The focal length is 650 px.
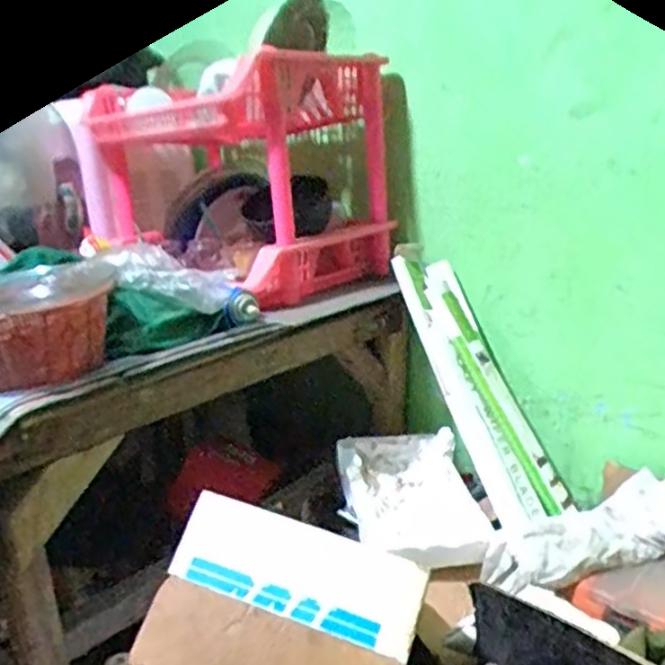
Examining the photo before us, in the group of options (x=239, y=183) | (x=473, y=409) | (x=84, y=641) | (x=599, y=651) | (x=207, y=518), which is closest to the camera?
(x=599, y=651)

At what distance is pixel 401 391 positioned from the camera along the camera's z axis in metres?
1.143

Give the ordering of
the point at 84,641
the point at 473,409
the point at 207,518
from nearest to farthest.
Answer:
the point at 207,518, the point at 84,641, the point at 473,409

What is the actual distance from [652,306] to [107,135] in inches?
32.66

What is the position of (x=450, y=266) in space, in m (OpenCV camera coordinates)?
(0.191, -0.107, 1.049)

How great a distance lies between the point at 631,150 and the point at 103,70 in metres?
0.797

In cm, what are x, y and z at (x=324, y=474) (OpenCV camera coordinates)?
(-1.3, 24.6, 112.3)

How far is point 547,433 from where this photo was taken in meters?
1.032

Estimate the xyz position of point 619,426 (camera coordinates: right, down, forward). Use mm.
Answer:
(421, 138, 953)

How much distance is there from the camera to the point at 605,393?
0.959 meters

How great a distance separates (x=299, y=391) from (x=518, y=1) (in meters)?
0.622

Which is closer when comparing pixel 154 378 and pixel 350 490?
pixel 154 378

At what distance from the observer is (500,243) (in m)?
0.992

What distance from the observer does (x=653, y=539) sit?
2.824ft

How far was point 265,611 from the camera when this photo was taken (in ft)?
2.197

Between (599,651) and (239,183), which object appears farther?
(239,183)

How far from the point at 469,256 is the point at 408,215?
0.133 metres

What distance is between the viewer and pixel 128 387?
0.764 meters

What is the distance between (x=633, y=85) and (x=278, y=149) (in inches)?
17.53

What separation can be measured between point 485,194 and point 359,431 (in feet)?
1.464

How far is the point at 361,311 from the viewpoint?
1.021 m

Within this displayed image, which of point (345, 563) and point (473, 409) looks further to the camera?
point (473, 409)

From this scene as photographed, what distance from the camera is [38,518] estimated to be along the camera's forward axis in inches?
26.92
